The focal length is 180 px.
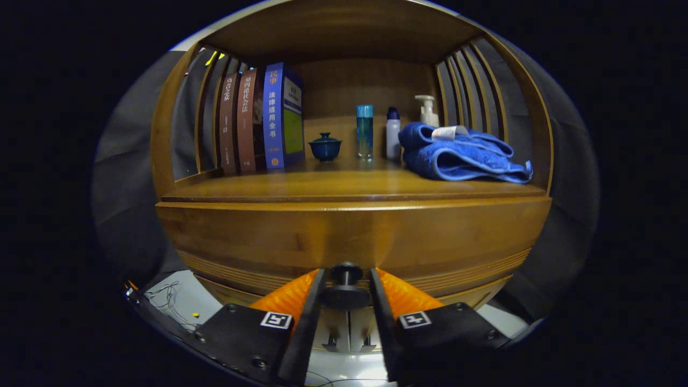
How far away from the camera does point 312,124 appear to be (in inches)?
17.67

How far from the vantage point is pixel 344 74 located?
0.383 meters

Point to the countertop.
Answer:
(349,188)

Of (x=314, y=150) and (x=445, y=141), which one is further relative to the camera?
(x=314, y=150)

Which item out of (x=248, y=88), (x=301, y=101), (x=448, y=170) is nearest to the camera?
(x=448, y=170)

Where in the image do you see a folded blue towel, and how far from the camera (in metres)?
[462, 156], 0.162 metres

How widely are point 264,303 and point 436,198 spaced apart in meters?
0.147

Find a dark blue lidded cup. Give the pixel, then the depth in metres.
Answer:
(325, 146), 0.369 metres

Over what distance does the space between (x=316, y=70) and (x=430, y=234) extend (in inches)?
22.06

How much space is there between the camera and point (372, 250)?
12.6cm

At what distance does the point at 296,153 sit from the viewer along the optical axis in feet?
1.349

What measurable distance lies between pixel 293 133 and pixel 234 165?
0.165 metres

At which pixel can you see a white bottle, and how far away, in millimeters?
(393, 133), 371 millimeters

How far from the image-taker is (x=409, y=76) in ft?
1.215

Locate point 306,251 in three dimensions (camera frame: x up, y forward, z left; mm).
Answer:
(-45, 129, 32)

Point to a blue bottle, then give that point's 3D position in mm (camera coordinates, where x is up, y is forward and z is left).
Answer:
(364, 131), at (179, 371, -39)

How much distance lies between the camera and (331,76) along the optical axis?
386mm

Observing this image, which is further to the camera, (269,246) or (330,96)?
(330,96)

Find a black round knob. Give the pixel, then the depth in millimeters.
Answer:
(345, 294), 102 millimeters

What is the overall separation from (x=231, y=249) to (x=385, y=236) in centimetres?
13.9

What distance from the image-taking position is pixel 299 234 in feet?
0.403

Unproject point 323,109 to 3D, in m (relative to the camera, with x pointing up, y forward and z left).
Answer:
(0.295, 0.430, 0.067)

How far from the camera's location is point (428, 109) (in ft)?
1.095
